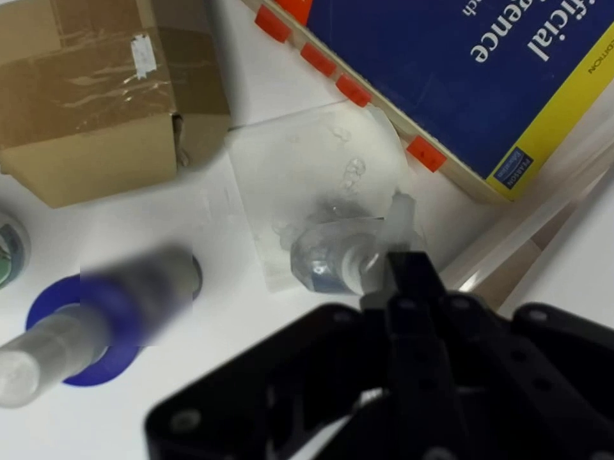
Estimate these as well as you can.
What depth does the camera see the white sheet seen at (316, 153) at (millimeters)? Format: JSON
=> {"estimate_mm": 348}
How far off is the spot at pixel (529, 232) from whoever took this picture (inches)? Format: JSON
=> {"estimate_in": 9.7}
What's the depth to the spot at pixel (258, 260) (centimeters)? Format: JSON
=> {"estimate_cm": 35.4}
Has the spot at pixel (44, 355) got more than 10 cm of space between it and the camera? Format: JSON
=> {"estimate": true}
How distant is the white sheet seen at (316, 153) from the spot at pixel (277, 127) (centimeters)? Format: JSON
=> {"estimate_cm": 3.4}
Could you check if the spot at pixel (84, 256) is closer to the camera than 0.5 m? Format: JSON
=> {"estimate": true}
